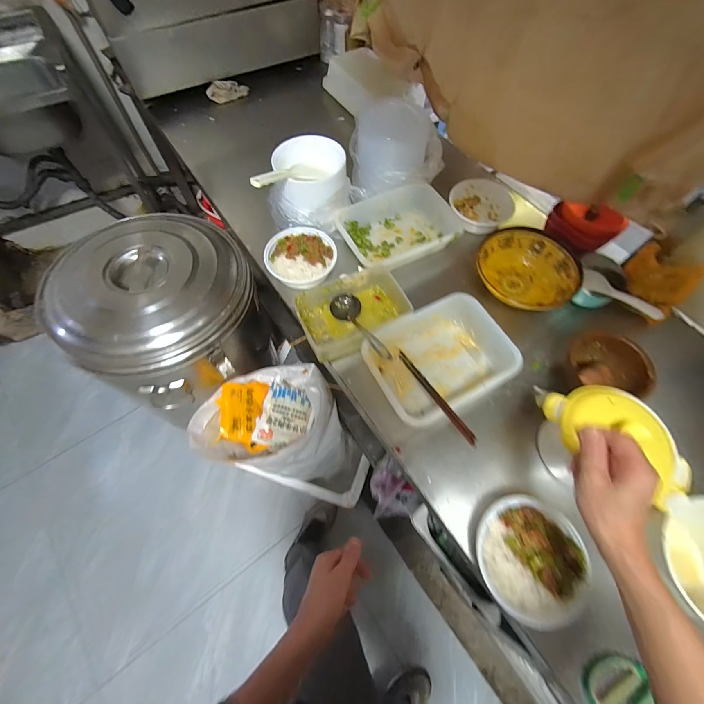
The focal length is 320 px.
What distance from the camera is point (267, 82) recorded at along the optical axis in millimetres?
1225

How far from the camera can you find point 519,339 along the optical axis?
75.7 centimetres

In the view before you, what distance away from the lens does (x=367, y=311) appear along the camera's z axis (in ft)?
2.490

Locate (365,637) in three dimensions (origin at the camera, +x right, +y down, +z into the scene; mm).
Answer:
(45, 940, 1055)

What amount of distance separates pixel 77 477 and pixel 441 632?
1.522 meters

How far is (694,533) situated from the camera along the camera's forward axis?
1.774 feet

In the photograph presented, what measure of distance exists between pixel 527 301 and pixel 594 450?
1.579ft

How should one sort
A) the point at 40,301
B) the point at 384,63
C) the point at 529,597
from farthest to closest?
the point at 384,63, the point at 40,301, the point at 529,597

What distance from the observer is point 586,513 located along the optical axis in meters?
0.345

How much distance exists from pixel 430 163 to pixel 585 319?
0.552 metres

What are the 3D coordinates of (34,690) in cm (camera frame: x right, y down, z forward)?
(-104.3, 111.0, 105.0)

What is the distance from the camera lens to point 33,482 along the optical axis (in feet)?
4.308

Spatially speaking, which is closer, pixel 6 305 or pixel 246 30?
pixel 246 30

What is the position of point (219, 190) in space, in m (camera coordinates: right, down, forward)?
(-0.528, -0.640, 1.272)

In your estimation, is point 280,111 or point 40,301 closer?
point 40,301

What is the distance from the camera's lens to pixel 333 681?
51.7 cm

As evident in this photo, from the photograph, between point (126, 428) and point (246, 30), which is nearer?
point (246, 30)

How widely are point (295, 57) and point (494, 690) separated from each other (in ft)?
7.657

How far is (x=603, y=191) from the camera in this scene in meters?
0.672

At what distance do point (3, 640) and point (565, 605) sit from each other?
5.603ft

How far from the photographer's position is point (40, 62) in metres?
1.176

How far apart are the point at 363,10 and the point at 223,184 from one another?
2.423 feet

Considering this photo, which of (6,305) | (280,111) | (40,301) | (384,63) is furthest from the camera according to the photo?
(6,305)
